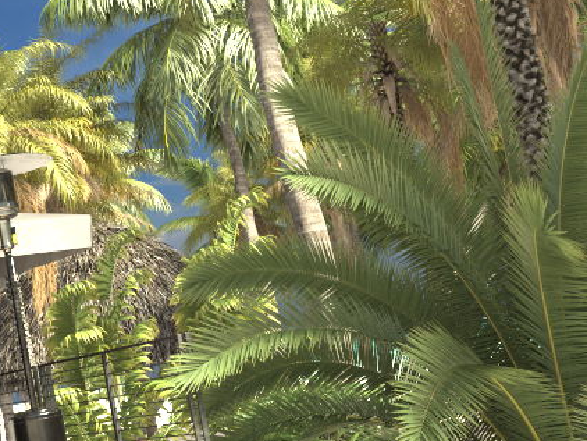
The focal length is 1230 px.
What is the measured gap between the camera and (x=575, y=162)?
752 centimetres

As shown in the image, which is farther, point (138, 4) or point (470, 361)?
point (138, 4)

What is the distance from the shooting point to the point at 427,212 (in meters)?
7.80

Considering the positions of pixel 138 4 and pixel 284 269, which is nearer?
pixel 284 269

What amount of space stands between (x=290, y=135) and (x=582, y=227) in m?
7.99

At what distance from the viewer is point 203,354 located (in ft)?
23.6

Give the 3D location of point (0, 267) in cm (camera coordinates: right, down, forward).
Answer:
(-215, 35, 892)

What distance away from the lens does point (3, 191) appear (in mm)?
6932

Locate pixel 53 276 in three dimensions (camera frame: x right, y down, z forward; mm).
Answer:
(-4806, 1124, 24445)

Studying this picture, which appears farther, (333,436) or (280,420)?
(333,436)

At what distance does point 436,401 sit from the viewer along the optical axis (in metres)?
6.22

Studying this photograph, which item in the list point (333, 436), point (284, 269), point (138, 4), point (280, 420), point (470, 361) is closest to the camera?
point (470, 361)

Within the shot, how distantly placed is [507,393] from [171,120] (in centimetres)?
2519

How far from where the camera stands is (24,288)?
2622 centimetres

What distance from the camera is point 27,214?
25.9 ft

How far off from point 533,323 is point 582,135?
1459 mm

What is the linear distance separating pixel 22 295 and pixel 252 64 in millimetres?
8667

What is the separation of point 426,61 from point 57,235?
1566 cm

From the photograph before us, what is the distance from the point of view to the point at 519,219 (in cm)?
690

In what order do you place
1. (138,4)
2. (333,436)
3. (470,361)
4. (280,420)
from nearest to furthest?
1. (470,361)
2. (280,420)
3. (333,436)
4. (138,4)

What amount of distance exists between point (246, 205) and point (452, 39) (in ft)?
24.7

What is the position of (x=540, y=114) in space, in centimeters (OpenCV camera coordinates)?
(202, -88, 1047)

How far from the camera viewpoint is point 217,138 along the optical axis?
35634 millimetres
